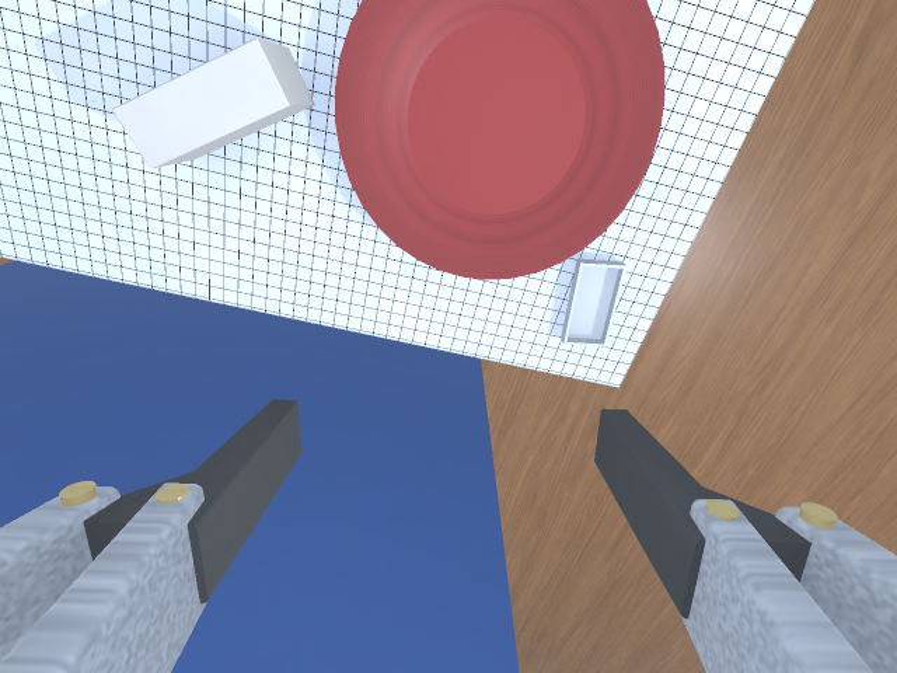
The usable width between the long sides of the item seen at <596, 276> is 1 inch.
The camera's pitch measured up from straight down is 28°.
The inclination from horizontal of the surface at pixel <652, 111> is 18°.
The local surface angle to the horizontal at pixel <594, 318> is 0°.
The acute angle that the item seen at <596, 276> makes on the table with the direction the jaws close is 88°.
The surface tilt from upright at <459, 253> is 71°.
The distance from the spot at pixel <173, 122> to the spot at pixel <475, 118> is 7 inches.
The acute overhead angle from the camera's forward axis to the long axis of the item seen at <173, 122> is 69°.
